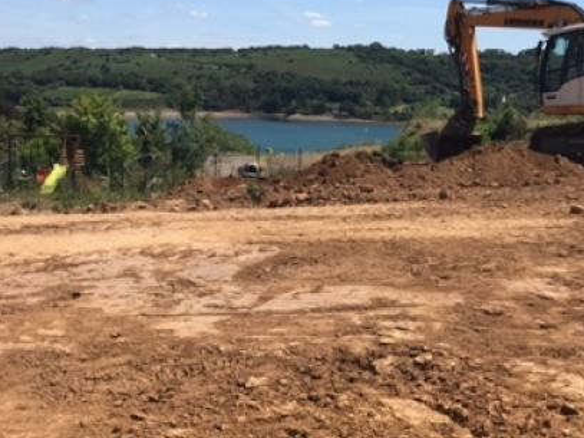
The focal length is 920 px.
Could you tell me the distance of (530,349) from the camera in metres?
6.35

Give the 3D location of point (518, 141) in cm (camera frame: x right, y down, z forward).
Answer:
(558, -190, 2211)

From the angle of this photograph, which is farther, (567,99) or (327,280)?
(567,99)

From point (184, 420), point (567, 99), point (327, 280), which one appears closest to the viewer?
point (184, 420)

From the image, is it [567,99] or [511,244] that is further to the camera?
[567,99]

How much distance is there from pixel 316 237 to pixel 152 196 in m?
6.77

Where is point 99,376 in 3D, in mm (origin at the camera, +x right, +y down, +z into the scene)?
(-1218, 1003, 6120)

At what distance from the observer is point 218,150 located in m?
33.0

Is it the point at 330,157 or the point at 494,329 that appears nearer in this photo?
the point at 494,329

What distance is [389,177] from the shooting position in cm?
1664

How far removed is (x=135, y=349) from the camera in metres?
6.67

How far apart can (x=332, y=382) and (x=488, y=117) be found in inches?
769

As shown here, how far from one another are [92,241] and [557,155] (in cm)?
1061

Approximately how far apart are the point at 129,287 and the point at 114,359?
2181 millimetres

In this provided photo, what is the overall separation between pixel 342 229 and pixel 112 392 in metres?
6.08

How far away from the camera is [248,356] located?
6350 millimetres

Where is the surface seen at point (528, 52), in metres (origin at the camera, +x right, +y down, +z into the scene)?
(5.34, -3.75, 20.14)

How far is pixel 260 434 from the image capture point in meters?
5.02

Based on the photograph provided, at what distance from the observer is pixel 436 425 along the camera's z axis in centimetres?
501

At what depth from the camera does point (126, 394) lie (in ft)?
18.9

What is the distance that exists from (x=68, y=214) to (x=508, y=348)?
9.25 m

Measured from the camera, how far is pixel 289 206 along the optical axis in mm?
14739

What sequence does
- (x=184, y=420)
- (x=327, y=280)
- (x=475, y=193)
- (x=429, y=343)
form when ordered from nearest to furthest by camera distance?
1. (x=184, y=420)
2. (x=429, y=343)
3. (x=327, y=280)
4. (x=475, y=193)
